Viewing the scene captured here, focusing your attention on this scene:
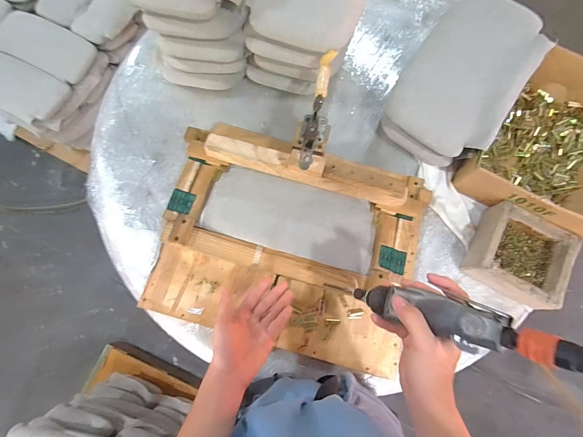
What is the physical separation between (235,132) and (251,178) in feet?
0.380

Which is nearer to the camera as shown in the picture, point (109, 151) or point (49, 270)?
point (109, 151)

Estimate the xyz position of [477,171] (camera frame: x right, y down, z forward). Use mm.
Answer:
(389, -98, 634)

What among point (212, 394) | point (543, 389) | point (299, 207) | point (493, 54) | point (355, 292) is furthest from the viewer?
point (543, 389)

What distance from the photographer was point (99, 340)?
135.6 centimetres

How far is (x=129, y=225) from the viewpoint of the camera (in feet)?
2.222

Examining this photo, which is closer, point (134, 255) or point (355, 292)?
point (355, 292)

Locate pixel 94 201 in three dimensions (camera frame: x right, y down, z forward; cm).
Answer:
(-45.4, -4.0, 69.8)

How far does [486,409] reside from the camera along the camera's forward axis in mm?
1237

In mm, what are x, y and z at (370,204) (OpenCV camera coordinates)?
(172, -30, 663)

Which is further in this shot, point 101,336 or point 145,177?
point 101,336

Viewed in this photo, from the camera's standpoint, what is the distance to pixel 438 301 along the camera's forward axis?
35.0 centimetres

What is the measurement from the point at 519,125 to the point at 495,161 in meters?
0.131

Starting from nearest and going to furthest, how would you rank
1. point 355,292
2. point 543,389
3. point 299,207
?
point 355,292, point 299,207, point 543,389

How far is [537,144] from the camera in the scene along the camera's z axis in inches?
29.99

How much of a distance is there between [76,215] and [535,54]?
1.807 m

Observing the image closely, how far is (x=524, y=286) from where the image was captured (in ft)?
1.966

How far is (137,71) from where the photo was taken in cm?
77.4

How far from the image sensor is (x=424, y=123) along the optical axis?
63.6 cm

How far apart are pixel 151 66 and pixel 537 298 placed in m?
1.016

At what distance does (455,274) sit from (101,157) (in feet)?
2.824

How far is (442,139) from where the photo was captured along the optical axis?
24.58 inches

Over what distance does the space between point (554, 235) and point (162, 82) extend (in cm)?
97.3
